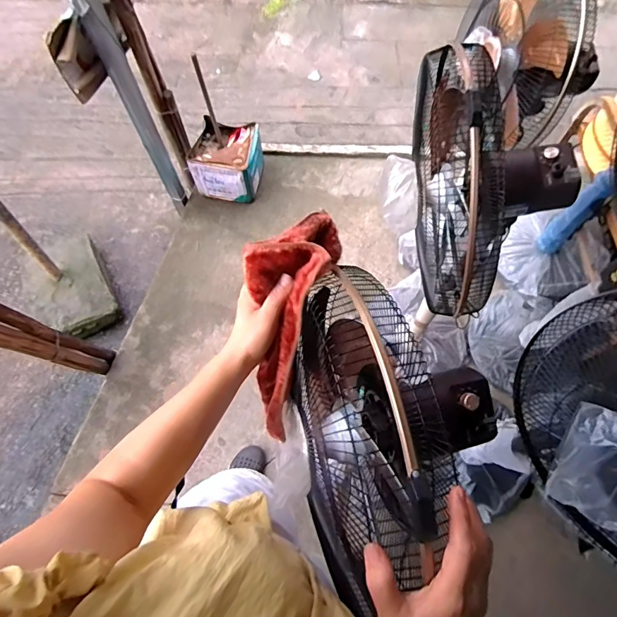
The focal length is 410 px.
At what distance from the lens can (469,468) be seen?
1.283m

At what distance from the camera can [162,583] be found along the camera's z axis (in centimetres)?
25.8

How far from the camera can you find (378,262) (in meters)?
1.633

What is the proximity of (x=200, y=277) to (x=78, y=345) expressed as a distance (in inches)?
19.90

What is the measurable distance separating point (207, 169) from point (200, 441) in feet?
4.273

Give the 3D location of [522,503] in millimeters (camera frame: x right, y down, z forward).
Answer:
(675, 615, 1298)

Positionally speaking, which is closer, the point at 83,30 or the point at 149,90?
the point at 83,30

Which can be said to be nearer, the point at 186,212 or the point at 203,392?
the point at 203,392

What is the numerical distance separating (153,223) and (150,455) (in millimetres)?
1877

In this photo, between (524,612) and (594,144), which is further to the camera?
(594,144)

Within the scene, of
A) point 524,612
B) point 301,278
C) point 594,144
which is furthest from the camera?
point 594,144

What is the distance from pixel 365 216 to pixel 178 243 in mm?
779

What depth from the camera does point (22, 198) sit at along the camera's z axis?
2.045 m

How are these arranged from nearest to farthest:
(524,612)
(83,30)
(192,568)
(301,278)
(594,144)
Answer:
1. (192,568)
2. (301,278)
3. (83,30)
4. (524,612)
5. (594,144)

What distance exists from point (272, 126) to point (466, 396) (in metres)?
2.377

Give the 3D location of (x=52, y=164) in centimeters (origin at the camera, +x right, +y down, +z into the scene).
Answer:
(-139.1, -78.5, 224.0)

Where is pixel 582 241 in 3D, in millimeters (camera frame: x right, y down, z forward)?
(1001, -247, 1509)

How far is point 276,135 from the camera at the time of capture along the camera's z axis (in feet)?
8.333

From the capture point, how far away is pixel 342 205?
68.28 inches

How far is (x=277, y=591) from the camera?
282mm

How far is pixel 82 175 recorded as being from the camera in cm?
218.0

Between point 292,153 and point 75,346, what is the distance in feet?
3.782

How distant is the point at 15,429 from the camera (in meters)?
1.537
